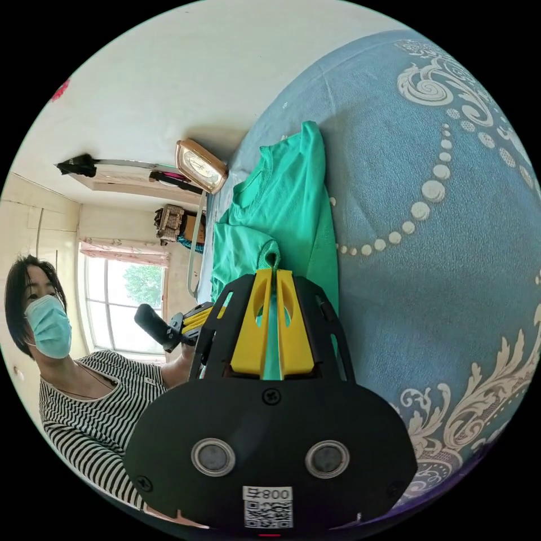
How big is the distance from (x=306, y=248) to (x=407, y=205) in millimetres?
184

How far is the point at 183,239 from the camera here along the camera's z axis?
3.335 meters

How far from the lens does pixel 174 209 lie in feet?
9.520

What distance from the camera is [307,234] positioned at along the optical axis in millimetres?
288

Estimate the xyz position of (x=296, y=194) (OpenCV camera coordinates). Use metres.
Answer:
(0.053, -0.190, 0.337)

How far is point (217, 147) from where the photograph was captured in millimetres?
1015

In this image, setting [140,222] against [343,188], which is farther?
[140,222]

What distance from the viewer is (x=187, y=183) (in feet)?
5.139

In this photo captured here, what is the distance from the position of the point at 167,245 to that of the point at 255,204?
461.9 cm

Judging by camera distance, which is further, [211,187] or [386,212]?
[211,187]

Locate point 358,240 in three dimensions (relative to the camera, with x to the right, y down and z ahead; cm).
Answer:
(12.6, -5.4, 21.4)

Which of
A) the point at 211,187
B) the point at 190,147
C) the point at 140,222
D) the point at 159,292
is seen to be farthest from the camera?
the point at 159,292

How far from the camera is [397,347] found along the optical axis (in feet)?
0.476

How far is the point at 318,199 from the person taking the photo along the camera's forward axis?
0.861 feet

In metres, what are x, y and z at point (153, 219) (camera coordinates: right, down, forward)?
(-3.364, -1.579, 3.508)

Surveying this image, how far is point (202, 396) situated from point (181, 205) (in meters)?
3.822

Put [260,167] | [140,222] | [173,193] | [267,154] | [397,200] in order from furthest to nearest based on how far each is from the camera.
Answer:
1. [140,222]
2. [173,193]
3. [260,167]
4. [267,154]
5. [397,200]

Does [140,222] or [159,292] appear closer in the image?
[140,222]

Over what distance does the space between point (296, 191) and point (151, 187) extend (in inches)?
131.65

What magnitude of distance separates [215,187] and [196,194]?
1776 mm

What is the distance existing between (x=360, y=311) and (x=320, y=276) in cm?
8.3

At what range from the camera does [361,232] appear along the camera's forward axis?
209mm

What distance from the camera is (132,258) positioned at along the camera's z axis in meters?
3.483
